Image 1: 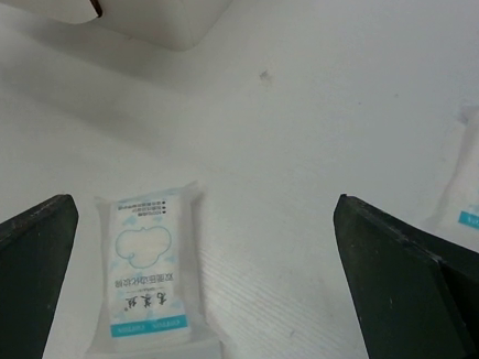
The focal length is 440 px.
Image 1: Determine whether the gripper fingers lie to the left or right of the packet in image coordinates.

Right.

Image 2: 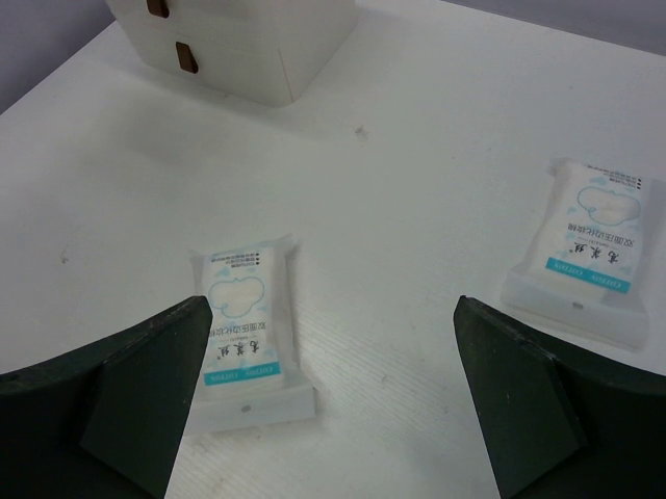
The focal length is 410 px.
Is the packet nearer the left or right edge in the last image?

Right.

